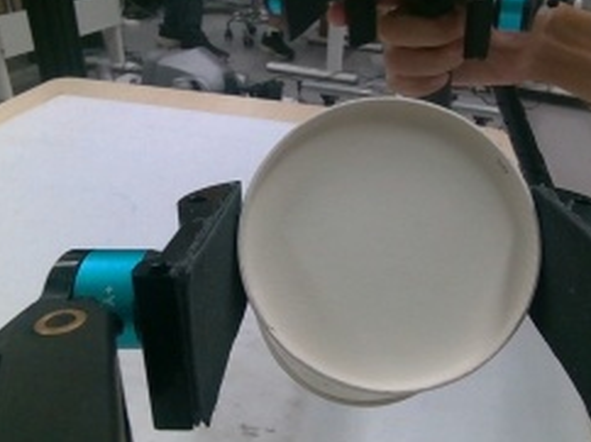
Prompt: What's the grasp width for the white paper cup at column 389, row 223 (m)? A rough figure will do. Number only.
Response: 0.05

